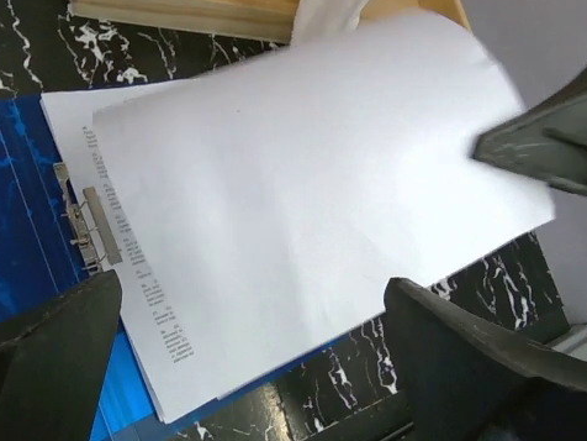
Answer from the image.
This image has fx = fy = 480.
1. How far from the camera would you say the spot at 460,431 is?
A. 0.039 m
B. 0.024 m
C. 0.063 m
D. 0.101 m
D. 0.101 m
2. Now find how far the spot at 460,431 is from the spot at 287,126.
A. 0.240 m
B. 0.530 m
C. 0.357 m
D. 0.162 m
D. 0.162 m
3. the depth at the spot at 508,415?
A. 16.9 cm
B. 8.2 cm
B. 8.2 cm
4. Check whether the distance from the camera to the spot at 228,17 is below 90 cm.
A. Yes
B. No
A. Yes
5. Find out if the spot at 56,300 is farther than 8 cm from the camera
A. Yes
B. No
A. Yes
